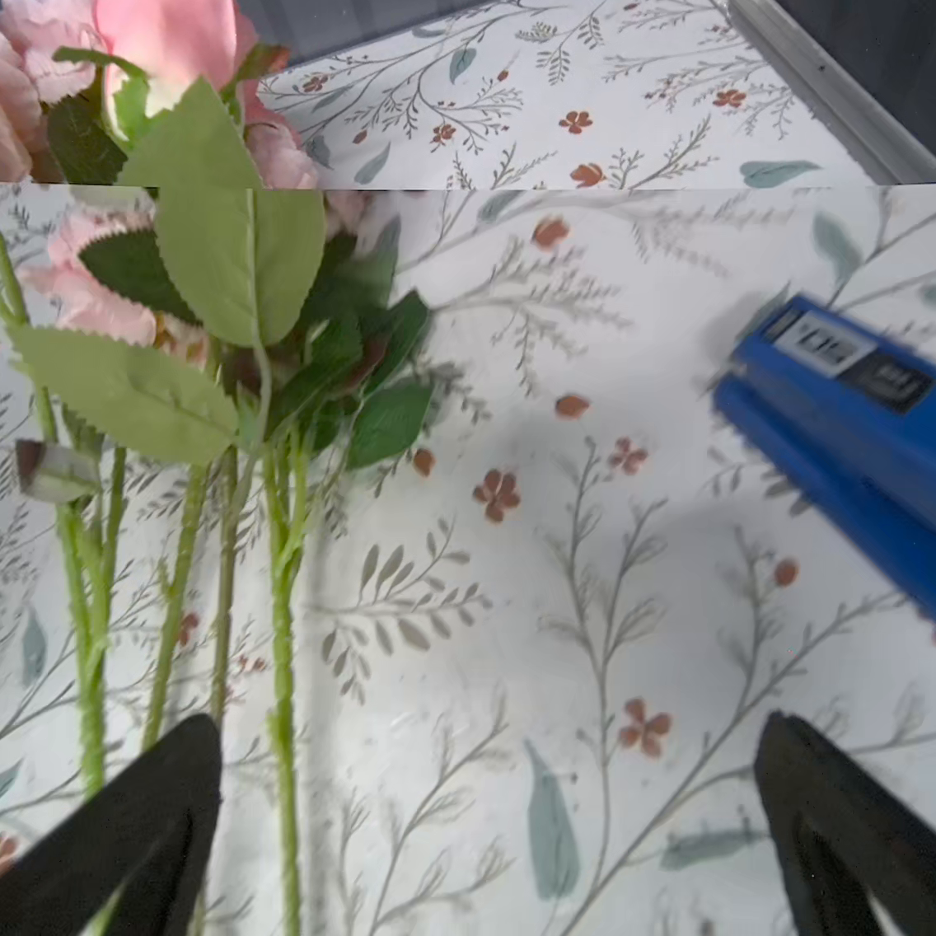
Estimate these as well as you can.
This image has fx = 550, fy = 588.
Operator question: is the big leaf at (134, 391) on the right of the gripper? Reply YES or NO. NO
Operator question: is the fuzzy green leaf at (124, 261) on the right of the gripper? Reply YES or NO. NO
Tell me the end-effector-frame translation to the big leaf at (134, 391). left: 11.0 cm, up: 2.4 cm and forward: 9.0 cm
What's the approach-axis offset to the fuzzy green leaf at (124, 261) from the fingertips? approx. 10.7 cm
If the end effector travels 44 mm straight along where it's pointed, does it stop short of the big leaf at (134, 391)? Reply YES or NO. YES
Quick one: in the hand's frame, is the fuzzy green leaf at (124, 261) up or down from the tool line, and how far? up: 5.6 cm
